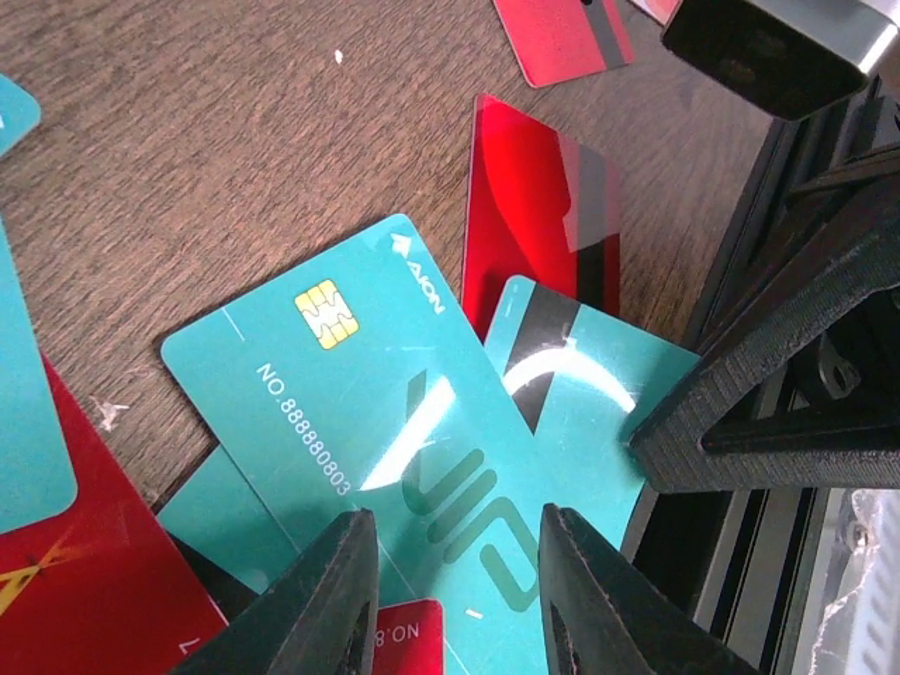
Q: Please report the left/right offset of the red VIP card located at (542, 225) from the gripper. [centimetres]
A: right 2 centimetres
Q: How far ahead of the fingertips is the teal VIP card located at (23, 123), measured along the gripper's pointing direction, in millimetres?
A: roughly 13 millimetres
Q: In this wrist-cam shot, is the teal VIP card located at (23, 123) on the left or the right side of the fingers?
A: left
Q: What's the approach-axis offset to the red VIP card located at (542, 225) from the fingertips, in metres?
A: roughly 0.07 metres
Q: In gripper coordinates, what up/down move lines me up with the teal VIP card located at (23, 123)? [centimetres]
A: up 7 centimetres
